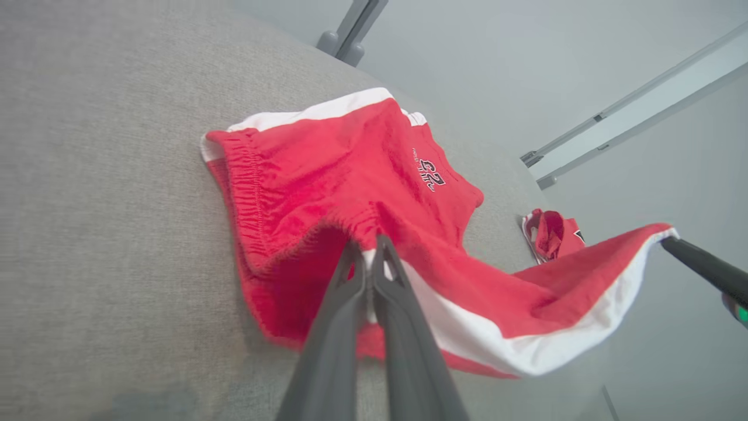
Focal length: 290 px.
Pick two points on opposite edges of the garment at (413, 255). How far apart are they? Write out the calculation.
Physical size: about 25.5 cm
Edges: (203, 154), (596, 343)
Size in pixels = sqrt((596 - 203)^2 + (343 - 154)^2) = 436 px
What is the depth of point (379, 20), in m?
0.643
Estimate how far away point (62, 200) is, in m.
0.131
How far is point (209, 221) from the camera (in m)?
0.166
